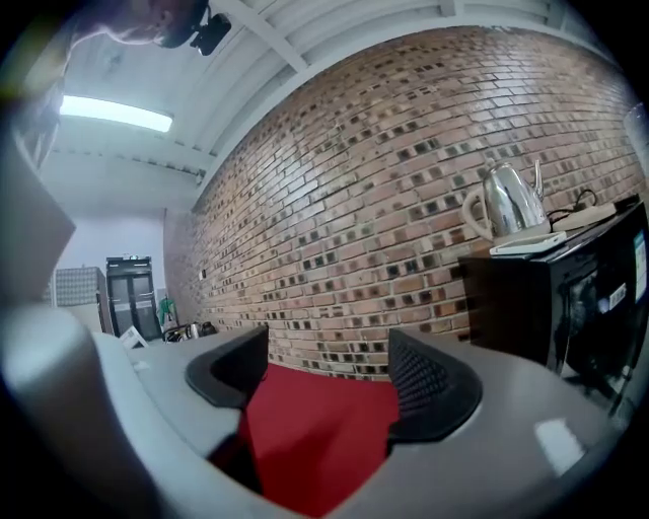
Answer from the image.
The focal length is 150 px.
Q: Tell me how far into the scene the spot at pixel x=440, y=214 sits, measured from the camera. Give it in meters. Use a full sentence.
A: Along the camera's viewing axis, the spot at pixel x=440, y=214 is 0.456 meters out.
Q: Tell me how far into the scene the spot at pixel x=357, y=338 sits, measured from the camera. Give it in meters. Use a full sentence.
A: Along the camera's viewing axis, the spot at pixel x=357, y=338 is 0.622 meters out.
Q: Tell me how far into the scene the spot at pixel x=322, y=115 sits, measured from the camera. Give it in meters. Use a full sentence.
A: Along the camera's viewing axis, the spot at pixel x=322, y=115 is 0.676 meters out.
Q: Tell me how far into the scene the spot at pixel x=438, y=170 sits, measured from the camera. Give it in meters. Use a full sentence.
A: Along the camera's viewing axis, the spot at pixel x=438, y=170 is 0.446 meters out.
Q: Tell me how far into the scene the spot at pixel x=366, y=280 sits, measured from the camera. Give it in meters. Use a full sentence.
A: Along the camera's viewing axis, the spot at pixel x=366, y=280 is 0.600 meters out.
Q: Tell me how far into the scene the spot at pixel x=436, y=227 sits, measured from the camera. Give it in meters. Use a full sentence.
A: Along the camera's viewing axis, the spot at pixel x=436, y=227 is 0.466 meters out.
